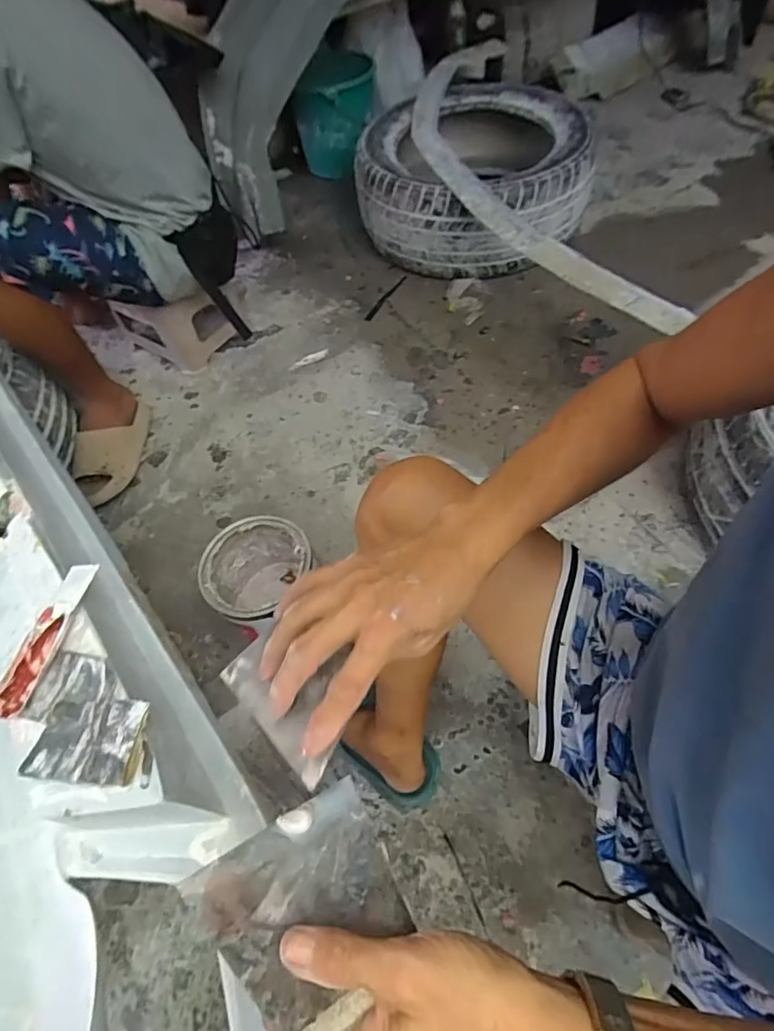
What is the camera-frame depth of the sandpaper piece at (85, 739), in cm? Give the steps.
Edges: (23, 760), (145, 759)
Actual span parallel to the image plane ≈ 11.1 cm
Span in the image = √((145 − 23)² + (760 − 759)²) = 122 px
Focal length ≈ 540 px
Depth = focal length × actual span / span in the image = 540 × 11.1 / 122 = 49.1 cm
